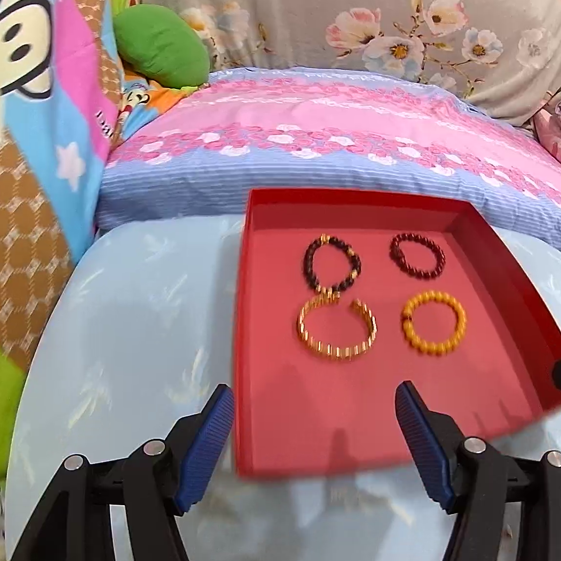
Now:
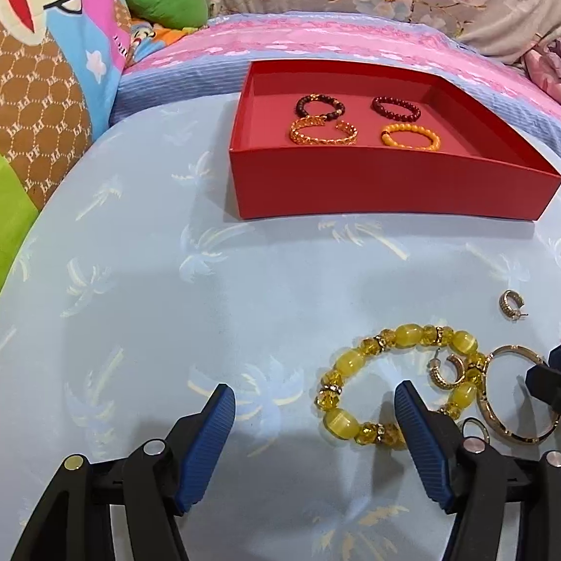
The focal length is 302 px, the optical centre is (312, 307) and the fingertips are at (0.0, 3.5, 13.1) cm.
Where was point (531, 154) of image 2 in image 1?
[555, 336]
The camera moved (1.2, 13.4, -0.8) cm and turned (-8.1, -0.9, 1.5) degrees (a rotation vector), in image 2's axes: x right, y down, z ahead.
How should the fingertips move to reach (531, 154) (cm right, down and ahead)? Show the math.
In image 1: (555, 336)
Lens distortion: too large to triangulate
Estimated depth ≈ 18.3 cm
Right of the camera ≈ 18.8 cm
Down from the camera ≈ -13.1 cm
From the fingertips = (right, down, depth) - fingertips = (18.8, -13.1, 18.3) - (0.0, 3.5, 13.1) = (18.8, -16.6, 5.2) cm
Would the fingertips close on that exact spot? no
